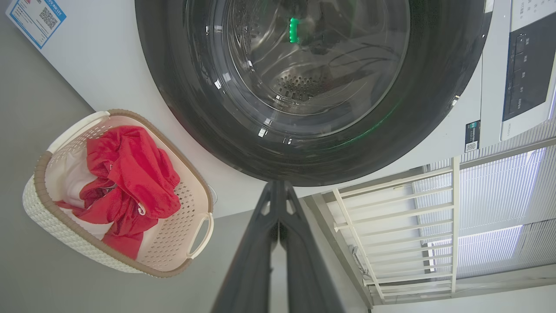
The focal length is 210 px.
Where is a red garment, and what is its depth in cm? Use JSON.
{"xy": [137, 179], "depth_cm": 34.1}
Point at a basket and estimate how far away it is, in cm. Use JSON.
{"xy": [165, 257], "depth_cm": 40.9}
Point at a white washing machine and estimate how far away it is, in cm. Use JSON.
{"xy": [323, 94], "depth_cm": 37.1}
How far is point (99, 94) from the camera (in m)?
0.406
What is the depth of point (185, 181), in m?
0.489
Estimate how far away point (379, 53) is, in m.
0.305
